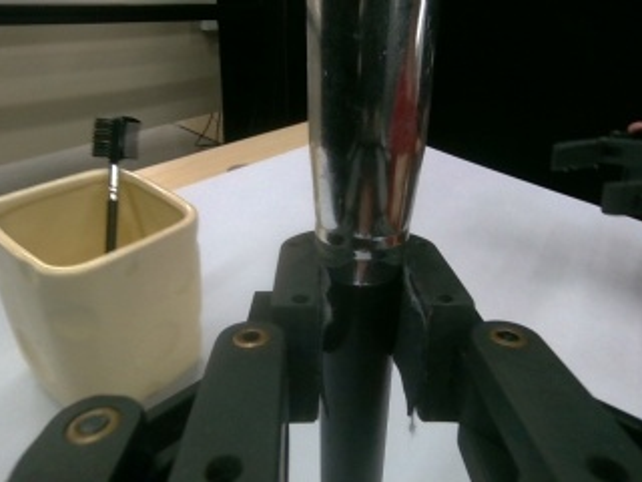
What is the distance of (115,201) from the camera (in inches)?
9.48

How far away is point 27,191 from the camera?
8.47 inches

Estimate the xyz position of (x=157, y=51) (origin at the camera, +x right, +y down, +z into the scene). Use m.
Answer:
(-0.594, -0.689, 1.565)

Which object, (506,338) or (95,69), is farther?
(95,69)

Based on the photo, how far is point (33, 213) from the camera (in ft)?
0.723

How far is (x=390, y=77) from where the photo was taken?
0.069m

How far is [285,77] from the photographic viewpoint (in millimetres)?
1523

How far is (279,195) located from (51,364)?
30.1 cm

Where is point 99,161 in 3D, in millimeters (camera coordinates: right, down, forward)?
(-812, -291, 1575)

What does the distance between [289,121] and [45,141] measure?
2.663 feet

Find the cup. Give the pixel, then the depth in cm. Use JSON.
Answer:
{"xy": [89, 292], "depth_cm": 18.0}

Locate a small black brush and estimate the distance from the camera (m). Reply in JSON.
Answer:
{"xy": [117, 141], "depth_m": 0.242}

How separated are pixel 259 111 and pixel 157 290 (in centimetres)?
144.0

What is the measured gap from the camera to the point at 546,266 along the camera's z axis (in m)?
0.424

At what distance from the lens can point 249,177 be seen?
0.502 m

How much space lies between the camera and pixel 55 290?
17.4 cm

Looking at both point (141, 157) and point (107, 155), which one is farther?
point (141, 157)

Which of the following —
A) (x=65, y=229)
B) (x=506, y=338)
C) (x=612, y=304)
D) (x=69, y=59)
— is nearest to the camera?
(x=506, y=338)

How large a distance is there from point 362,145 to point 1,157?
62.16 inches
